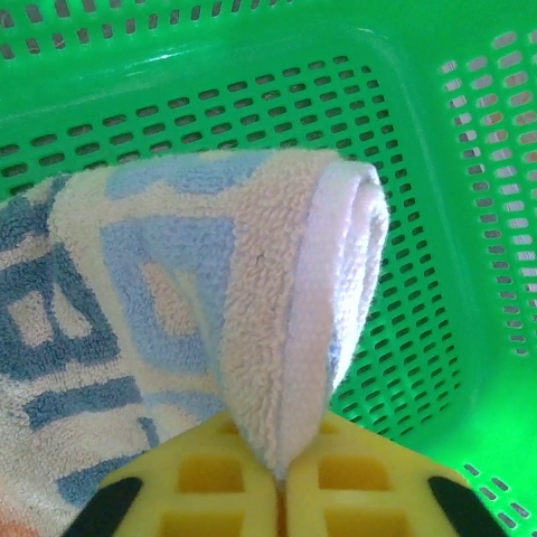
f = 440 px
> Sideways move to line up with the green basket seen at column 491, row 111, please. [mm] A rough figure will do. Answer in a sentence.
I'd say 82mm right.
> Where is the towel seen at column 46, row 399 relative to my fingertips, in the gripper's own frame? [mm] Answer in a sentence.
Go 73mm left, 23mm down and 33mm forward.
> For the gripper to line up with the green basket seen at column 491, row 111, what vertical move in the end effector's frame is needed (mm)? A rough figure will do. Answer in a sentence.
You need 52mm up.
